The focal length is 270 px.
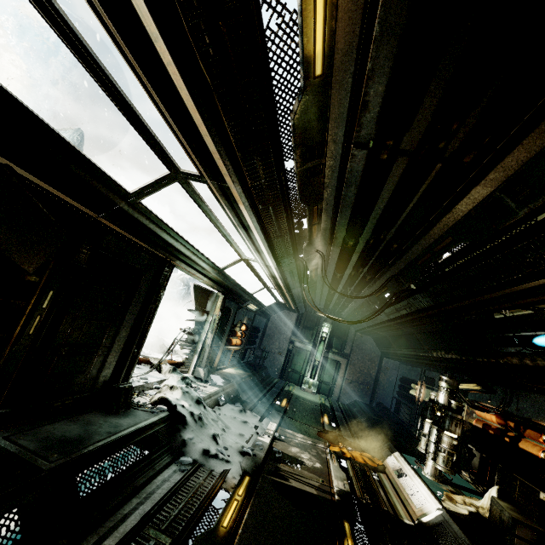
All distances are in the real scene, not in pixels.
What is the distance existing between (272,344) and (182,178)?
14.4 m

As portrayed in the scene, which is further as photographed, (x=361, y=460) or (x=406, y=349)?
(x=406, y=349)

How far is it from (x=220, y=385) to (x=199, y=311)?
95.9 inches

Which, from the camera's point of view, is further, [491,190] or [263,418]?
[263,418]

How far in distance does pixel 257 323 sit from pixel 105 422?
36.0 ft

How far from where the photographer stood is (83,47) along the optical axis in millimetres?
2031

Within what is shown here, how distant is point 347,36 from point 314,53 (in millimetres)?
245

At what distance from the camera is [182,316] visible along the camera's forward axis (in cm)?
2139

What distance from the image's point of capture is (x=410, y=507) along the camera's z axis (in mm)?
5586

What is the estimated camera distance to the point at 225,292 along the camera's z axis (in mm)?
8750

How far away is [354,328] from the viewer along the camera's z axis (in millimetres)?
15883

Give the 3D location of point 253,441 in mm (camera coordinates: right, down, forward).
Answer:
(-446, 3938, 6348)

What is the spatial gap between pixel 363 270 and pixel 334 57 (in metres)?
6.02

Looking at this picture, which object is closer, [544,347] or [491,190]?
[491,190]

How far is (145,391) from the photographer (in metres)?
5.95

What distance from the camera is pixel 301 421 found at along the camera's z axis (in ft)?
30.5

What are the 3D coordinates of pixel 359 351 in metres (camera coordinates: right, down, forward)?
(5.13, 4.63, 16.02)

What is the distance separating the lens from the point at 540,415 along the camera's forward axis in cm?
579

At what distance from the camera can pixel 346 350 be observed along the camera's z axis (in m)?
16.1

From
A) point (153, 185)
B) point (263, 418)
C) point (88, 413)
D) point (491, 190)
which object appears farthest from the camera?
point (263, 418)

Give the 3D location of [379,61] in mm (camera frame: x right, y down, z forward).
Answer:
(912, -1799, 2326)

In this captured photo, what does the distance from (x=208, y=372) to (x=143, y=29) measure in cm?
821

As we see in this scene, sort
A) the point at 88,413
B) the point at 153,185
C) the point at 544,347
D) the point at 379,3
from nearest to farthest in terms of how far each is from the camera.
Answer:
the point at 379,3 → the point at 153,185 → the point at 88,413 → the point at 544,347
